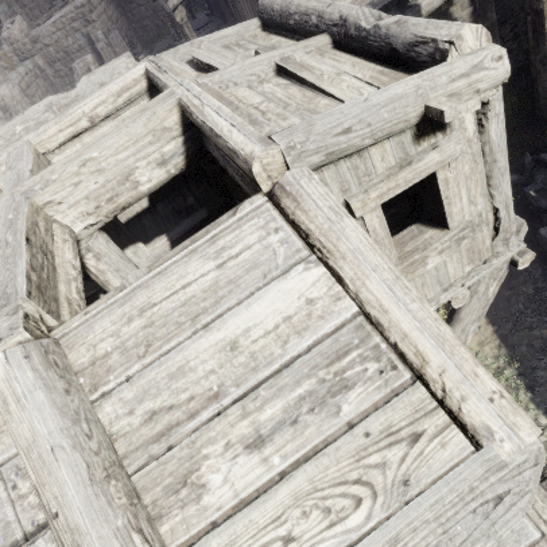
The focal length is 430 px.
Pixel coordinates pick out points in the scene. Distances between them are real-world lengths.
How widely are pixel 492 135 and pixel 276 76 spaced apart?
8.46 feet

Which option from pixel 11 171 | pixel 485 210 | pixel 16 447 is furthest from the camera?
pixel 11 171

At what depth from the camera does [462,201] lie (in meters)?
4.79

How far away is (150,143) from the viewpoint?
527 cm

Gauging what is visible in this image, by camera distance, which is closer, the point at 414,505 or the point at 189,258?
the point at 414,505

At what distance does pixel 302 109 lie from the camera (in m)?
4.27

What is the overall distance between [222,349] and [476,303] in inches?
171

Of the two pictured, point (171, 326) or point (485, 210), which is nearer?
point (171, 326)

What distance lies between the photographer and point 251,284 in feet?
10.7

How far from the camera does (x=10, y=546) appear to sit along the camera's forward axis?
298 cm

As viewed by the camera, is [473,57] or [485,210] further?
[485,210]

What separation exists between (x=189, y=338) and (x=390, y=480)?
1.66 meters

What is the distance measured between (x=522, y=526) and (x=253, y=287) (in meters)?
2.26

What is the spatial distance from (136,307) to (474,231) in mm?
3911

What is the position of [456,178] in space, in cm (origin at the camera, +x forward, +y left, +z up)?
(448, -193, 100)

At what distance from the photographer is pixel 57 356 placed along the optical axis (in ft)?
10.5

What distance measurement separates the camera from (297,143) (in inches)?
137

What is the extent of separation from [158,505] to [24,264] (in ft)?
7.77

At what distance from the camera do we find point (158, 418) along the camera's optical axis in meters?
3.08

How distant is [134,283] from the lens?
11.3 feet

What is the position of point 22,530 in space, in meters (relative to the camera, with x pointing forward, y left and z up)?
(3.00, 1.70, -1.74)

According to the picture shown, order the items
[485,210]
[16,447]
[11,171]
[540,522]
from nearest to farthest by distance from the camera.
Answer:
[16,447] → [540,522] → [485,210] → [11,171]

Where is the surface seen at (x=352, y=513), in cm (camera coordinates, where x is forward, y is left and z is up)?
(273, -50, -152)
